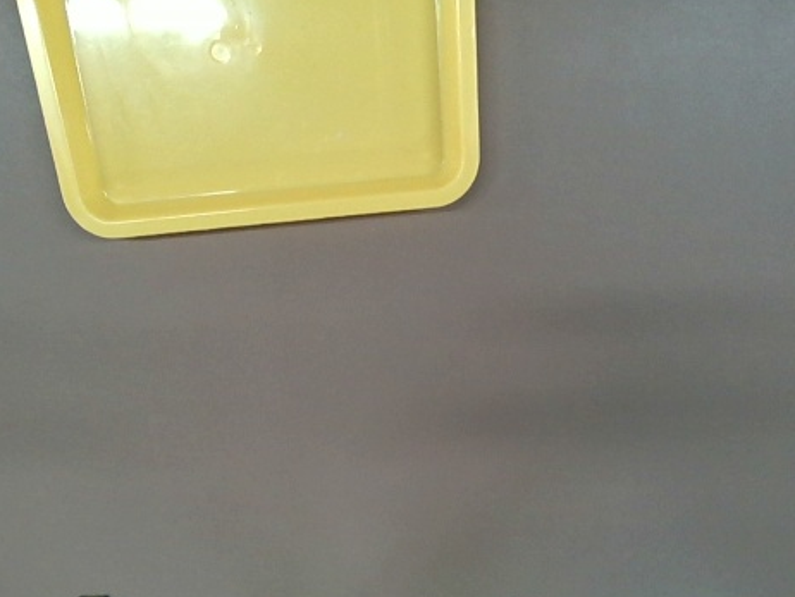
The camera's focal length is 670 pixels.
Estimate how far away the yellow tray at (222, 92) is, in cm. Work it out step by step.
Physical size ≈ 33.3 cm
Edge pixels: (40, 96), (475, 96)
Size in the image = 475 − 40 = 435 px
Depth = focal length × physical size ÷ size in the image = 670 × 33.3 ÷ 435 = 51.3 cm
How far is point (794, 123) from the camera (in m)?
0.545
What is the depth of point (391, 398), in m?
0.624
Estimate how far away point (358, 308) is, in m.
0.595
